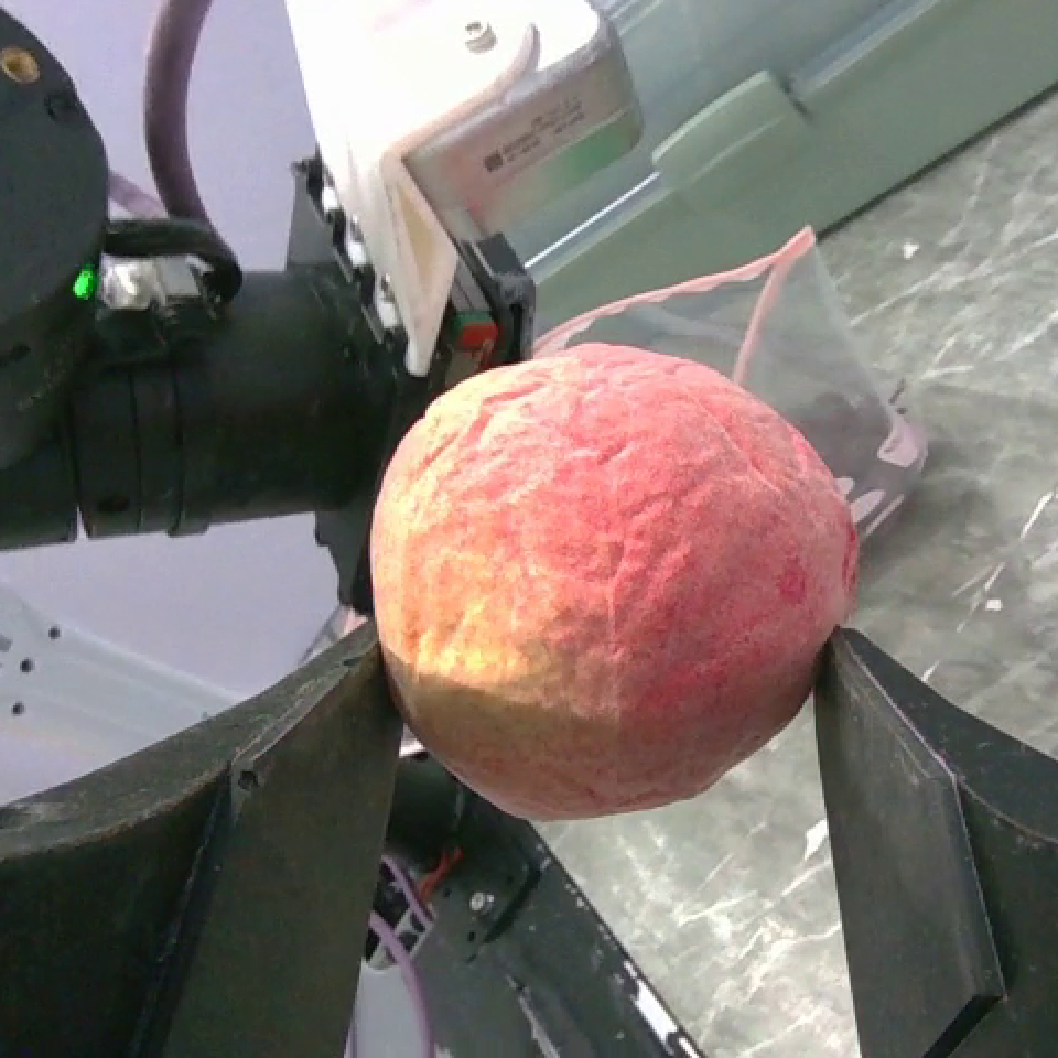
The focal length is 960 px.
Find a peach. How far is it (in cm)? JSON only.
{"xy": [616, 545], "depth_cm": 11.9}
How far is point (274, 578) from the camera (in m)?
0.83
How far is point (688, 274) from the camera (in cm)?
68.4
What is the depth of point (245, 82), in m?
0.68
